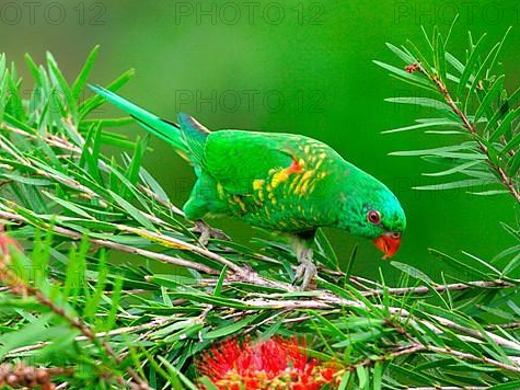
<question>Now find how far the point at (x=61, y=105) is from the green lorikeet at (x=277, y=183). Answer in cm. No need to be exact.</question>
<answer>Approximately 15cm.</answer>
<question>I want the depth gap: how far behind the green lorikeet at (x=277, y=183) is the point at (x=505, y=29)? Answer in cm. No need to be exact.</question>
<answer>Approximately 16cm.</answer>
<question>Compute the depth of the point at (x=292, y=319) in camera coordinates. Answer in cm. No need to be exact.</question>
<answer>Approximately 56cm.</answer>
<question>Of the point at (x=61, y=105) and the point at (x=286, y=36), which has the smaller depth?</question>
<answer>The point at (x=61, y=105).</answer>
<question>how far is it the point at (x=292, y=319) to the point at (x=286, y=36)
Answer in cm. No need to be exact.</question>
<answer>Approximately 52cm.</answer>
